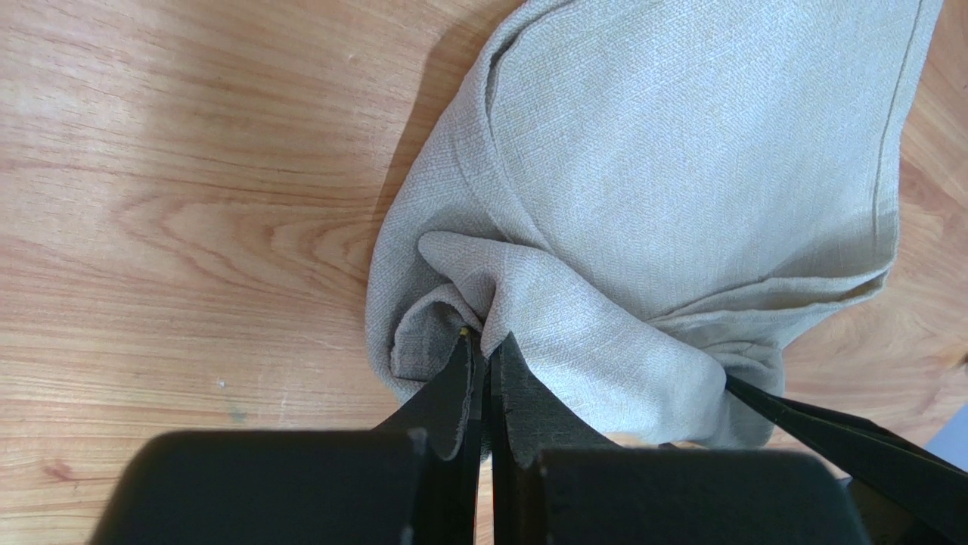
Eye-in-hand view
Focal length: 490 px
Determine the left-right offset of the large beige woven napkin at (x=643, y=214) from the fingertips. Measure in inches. 2.2 in to the right, more or less.
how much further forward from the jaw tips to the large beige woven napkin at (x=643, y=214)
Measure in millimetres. 52 mm.
